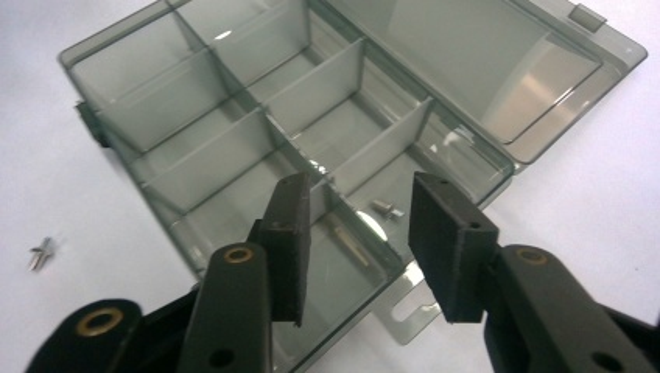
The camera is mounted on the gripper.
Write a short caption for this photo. Gripper over an open compartment box
How far away does the small silvery metal screw at pixel (386, 209) sit from the point where this was shot, in cm? A rough figure will do. 18
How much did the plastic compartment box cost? The photo doesn't show what the box cost, so I can't tell.
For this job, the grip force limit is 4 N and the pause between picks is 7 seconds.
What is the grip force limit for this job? The grip force limit is 4 N.
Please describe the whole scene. A clear, greyish plastic box with several divided compartments lies open on a white surface, with black gripper fingers reaching in from the bottom of the view. A small silvery metal piece lies on the surface to the left, and another is inside a compartment near the gripper. Most of the other compartments look empty.
